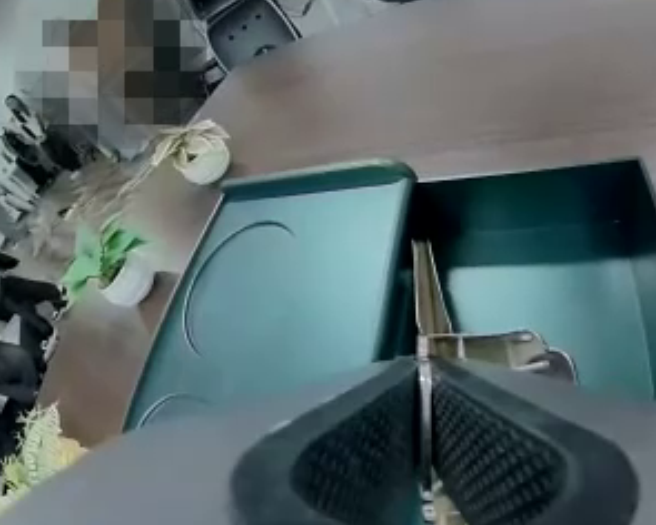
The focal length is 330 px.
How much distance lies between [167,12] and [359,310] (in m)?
3.379

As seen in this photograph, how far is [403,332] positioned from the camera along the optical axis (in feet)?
0.494

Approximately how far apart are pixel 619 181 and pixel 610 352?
0.294ft

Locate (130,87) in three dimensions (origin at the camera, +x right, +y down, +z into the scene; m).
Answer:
(-2.231, -1.737, 3.210)

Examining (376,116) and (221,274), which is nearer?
(221,274)

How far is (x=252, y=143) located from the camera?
43.1cm

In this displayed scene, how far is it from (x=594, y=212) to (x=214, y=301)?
22.3cm

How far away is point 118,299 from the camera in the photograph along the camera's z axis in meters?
0.345

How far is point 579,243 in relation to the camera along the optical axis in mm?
161

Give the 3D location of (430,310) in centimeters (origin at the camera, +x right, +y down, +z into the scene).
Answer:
(4.2, 2.1, 14.0)

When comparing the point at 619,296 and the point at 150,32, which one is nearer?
the point at 619,296

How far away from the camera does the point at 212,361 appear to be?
0.585ft

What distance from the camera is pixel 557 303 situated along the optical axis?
15.9 cm

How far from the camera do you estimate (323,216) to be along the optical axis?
184 millimetres

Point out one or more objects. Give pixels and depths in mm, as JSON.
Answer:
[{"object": "teal container", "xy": [574, 243], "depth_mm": 162}]

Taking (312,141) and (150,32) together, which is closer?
(312,141)

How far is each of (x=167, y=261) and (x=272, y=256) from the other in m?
0.246

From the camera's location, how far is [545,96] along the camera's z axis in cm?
22.3
